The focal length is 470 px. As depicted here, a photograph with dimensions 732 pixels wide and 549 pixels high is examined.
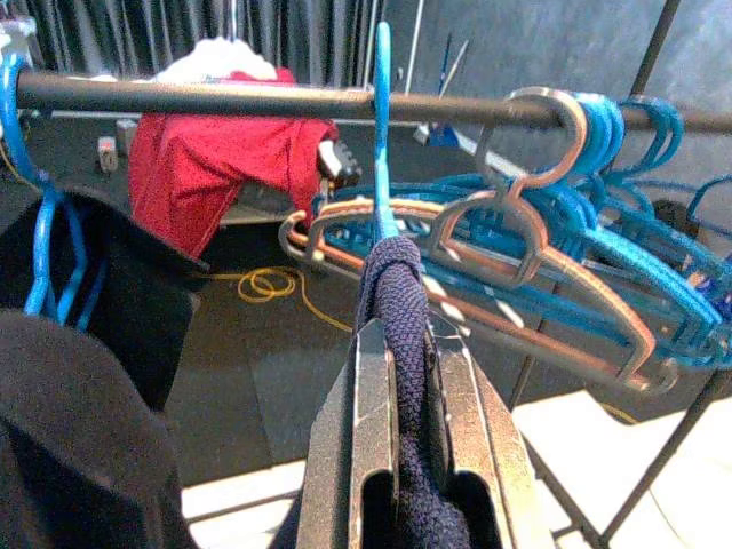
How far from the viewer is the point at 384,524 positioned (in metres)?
0.07

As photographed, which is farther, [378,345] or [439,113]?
[439,113]

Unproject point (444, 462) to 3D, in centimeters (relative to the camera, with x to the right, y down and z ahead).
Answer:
(1.0, 2.8, 6.9)

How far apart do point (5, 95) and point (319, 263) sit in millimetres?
223

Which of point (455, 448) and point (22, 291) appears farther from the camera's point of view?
point (22, 291)

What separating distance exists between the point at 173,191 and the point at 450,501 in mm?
1193

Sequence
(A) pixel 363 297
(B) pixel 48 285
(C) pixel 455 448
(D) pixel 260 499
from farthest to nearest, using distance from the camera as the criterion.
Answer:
(D) pixel 260 499, (B) pixel 48 285, (A) pixel 363 297, (C) pixel 455 448

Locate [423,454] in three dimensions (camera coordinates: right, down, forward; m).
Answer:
(0.008, 0.029, 0.076)

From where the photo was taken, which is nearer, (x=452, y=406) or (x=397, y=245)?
(x=452, y=406)

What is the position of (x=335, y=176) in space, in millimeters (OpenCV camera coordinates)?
(-96, -248, 1212)

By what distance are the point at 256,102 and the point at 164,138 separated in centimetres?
111.2

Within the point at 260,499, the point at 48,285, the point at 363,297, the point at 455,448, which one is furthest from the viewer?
the point at 260,499

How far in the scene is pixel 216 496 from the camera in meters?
0.87

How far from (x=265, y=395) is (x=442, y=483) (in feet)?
3.46

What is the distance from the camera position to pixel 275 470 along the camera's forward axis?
922 mm

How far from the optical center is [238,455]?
935mm

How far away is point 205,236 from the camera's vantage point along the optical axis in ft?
3.87

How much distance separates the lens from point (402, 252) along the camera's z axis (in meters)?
0.12

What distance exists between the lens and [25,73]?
20.1 centimetres

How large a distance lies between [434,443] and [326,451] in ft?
0.06

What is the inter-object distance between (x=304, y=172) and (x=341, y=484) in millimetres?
1202

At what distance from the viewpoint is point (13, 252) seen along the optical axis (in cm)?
23.7

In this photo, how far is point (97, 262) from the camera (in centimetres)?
25.7
